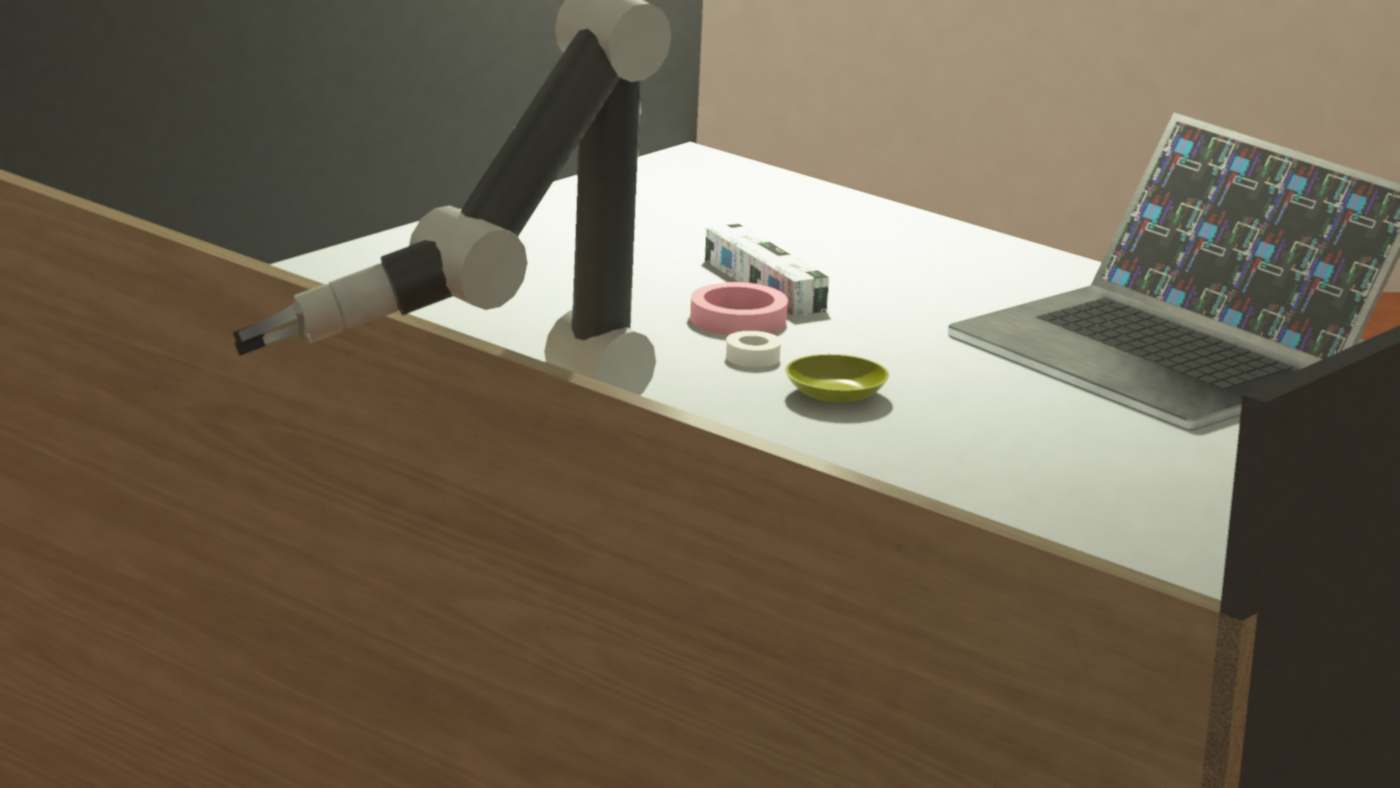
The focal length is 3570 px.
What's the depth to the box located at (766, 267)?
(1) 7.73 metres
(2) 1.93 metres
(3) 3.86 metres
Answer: (3) 3.86 metres
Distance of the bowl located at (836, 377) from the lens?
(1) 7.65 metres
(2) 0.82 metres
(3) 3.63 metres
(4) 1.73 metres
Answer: (3) 3.63 metres
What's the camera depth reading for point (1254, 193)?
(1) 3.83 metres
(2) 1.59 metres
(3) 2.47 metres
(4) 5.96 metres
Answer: (1) 3.83 metres
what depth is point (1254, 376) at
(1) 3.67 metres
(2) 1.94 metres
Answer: (1) 3.67 metres
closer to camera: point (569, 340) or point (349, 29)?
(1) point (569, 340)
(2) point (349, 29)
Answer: (1) point (569, 340)
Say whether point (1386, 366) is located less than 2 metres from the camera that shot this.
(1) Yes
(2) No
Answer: (2) No
